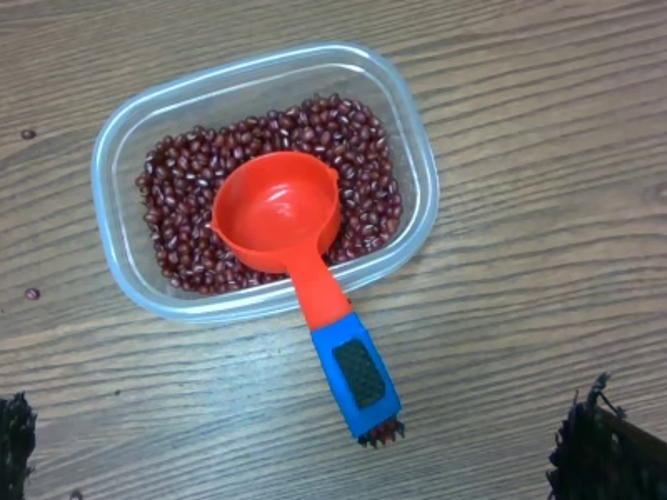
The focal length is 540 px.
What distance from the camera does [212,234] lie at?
11.43 inches

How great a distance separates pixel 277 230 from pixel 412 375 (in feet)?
0.366

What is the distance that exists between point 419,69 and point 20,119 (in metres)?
0.255

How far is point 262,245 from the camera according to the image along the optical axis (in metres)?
0.283

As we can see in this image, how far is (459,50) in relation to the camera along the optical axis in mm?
333

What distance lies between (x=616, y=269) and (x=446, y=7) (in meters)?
0.186

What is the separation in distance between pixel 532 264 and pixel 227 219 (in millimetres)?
174

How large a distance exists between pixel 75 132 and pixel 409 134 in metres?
0.213

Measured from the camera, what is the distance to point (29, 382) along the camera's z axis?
31.2cm

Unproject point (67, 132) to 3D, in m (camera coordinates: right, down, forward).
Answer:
(-0.169, -0.075, 0.331)

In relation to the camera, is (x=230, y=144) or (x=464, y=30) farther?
(x=464, y=30)

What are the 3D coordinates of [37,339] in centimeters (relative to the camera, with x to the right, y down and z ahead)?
(-17.7, 5.3, 31.5)

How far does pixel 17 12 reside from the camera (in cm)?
34.3

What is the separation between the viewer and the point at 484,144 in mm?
325

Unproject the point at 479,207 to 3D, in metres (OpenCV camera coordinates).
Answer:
(0.085, -0.025, 0.320)

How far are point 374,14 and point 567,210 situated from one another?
167mm

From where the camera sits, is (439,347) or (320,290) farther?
(439,347)

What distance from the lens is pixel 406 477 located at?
302 mm

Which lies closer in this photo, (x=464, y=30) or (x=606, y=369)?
(x=606, y=369)

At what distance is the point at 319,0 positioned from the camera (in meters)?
0.339

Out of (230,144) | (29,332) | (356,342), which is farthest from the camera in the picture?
(29,332)

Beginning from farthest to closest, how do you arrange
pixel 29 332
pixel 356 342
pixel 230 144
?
pixel 29 332 → pixel 230 144 → pixel 356 342

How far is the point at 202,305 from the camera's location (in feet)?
0.795
